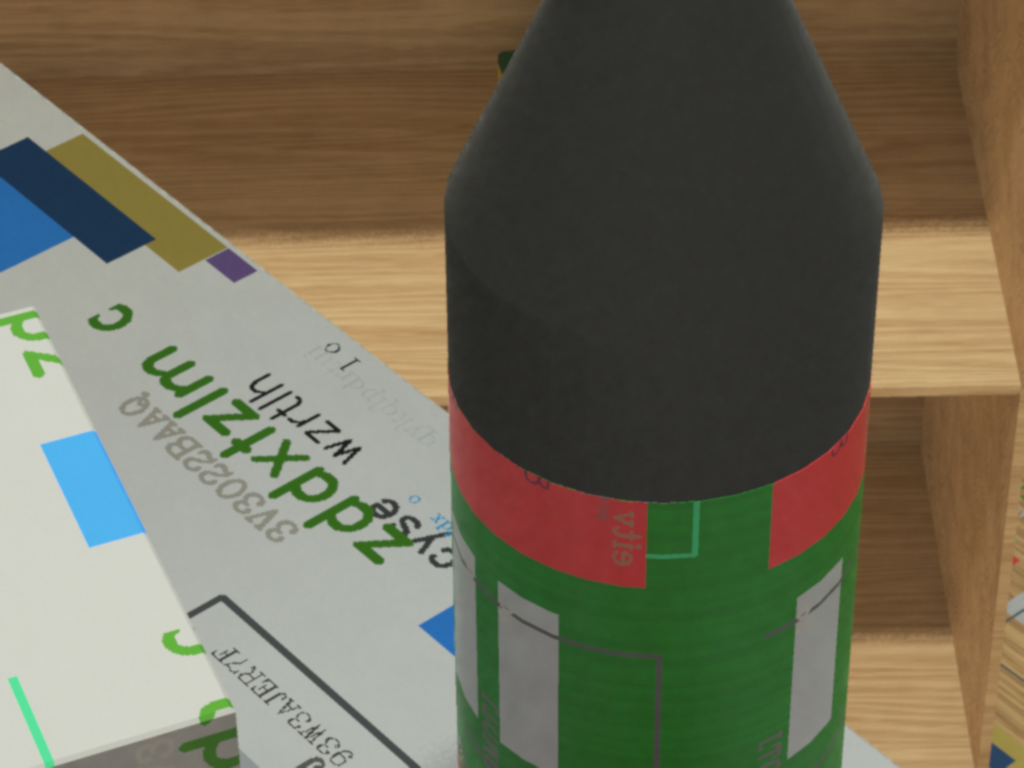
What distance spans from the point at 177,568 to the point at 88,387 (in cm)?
7.0

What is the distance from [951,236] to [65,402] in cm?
115.2

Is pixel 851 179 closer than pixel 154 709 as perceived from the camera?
Yes

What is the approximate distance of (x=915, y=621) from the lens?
6.629ft

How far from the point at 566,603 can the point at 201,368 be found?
0.847 ft

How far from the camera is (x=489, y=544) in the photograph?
2.066 ft

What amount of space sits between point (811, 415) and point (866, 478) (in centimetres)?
152.2

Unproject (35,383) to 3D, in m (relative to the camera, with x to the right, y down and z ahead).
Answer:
(-0.099, 0.000, 0.734)

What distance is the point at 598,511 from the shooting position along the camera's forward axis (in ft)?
1.988

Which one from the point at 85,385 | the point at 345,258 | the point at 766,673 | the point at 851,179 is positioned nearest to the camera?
the point at 851,179

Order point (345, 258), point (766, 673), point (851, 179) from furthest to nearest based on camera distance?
point (345, 258)
point (766, 673)
point (851, 179)

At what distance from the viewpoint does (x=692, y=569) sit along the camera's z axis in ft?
2.010

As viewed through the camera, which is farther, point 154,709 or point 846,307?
point 154,709

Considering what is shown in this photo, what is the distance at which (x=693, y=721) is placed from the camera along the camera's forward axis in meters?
0.637

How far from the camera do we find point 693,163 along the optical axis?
570 millimetres

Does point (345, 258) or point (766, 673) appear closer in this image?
point (766, 673)

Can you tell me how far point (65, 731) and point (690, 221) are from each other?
0.550 ft

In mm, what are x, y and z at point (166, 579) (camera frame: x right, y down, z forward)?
(-68, 38, 688)

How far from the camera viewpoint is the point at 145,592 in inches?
26.98

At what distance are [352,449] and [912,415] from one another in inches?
51.63

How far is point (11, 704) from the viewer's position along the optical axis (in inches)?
26.08

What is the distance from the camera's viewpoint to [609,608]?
62.0 cm

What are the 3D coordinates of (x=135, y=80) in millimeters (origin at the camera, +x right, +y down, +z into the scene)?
(-208, -168, 1944)
